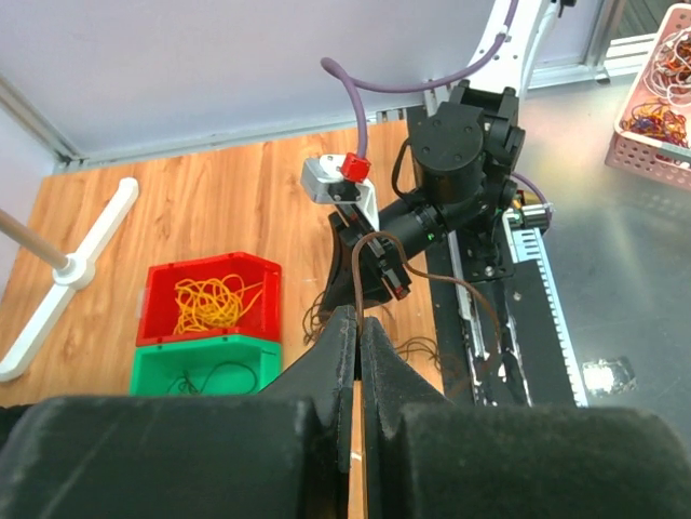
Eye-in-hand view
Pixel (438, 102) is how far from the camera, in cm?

81.5 cm

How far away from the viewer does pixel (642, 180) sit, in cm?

67.7 cm

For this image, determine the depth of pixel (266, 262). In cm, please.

67.0 cm

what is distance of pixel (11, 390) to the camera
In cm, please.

70.1 cm

